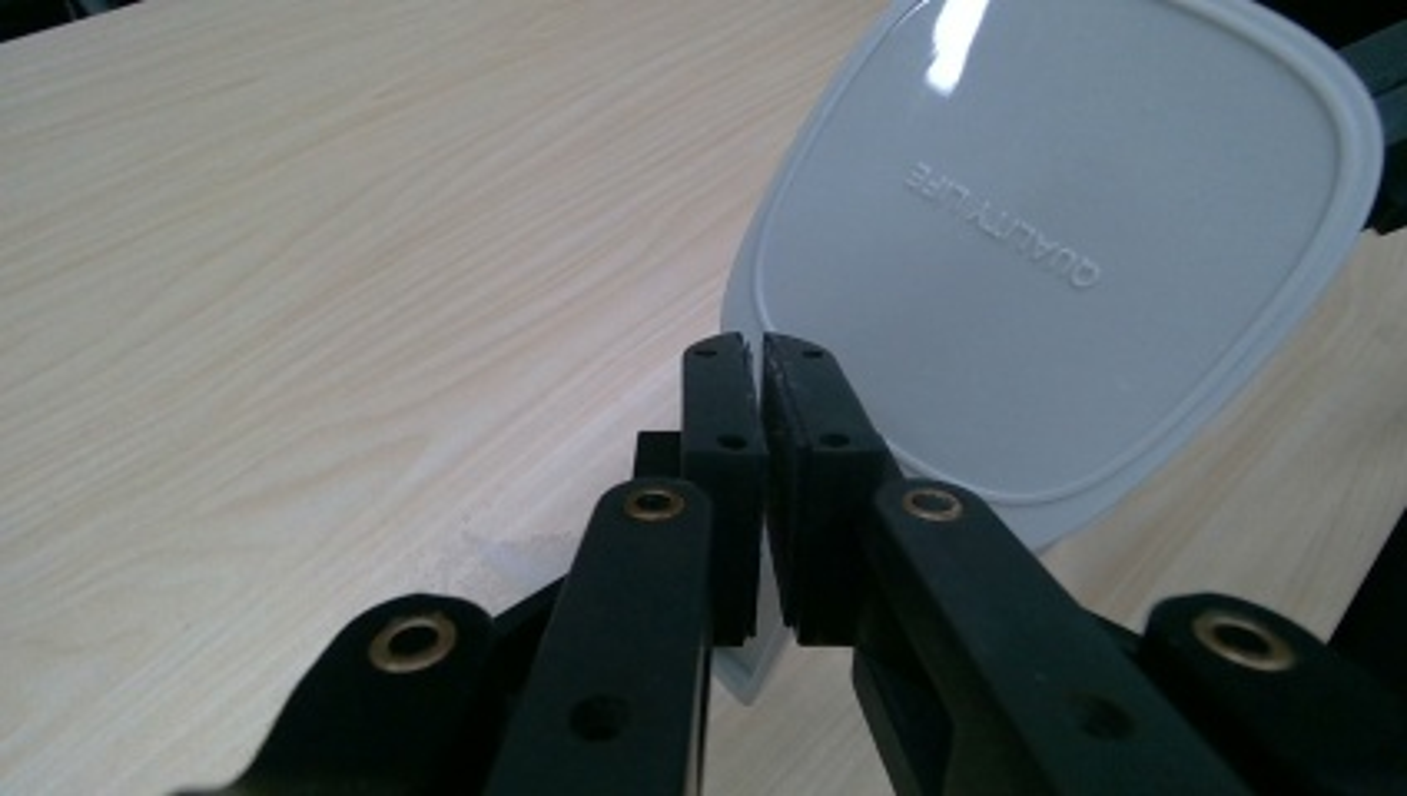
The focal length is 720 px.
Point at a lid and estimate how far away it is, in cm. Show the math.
Position in the image: (1053, 237)
Endpoints: (853, 55), (1255, 364)
Apparent span = sqrt((1255 - 853)**2 + (364 - 55)**2) = 507 px
Real span ~ 7.6 cm
Distance = focal length * real span / apparent span = 720 * 7.6 / 507 = 10.8 cm
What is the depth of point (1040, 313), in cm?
10.6
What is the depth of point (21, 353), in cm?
26.3
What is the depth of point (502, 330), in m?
0.274
